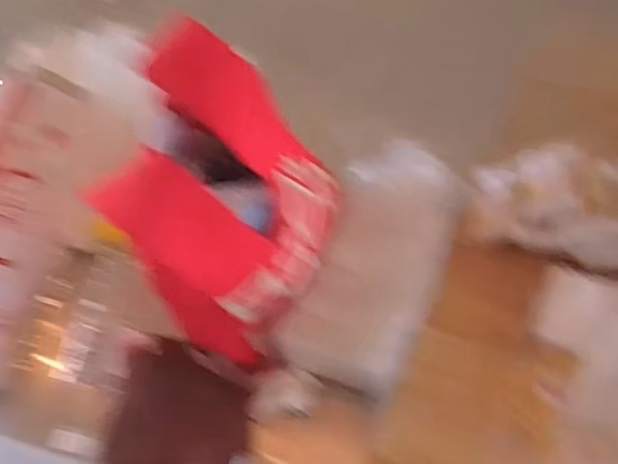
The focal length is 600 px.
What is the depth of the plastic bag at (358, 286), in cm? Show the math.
Edge pixels: (422, 144), (322, 383)
Actual span ≈ 27.1 cm
Span in the image = √((422 - 322)² + (383 - 144)²) = 259 px
Distance from the camera = focal length × actual span / span in the image = 600 × 27.1 / 259 = 62.8 cm
